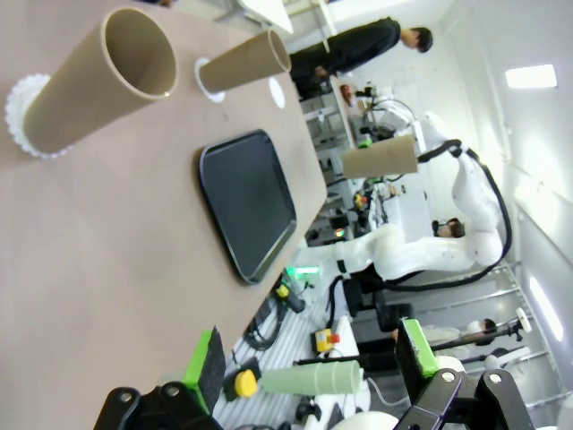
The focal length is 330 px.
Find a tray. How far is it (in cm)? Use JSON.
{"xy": [248, 202], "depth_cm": 65.1}
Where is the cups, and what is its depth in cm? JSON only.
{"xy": [99, 81], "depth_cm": 18.9}
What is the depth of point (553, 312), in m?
2.592
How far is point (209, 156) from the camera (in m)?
0.556
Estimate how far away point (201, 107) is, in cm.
56.2
